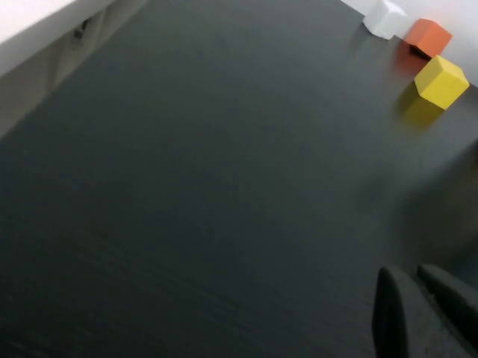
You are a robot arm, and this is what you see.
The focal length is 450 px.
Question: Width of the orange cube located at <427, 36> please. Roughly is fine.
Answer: ~50 millimeters

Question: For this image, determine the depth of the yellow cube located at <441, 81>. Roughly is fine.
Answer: ~484 millimeters

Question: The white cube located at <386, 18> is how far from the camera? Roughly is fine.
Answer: ~553 millimeters

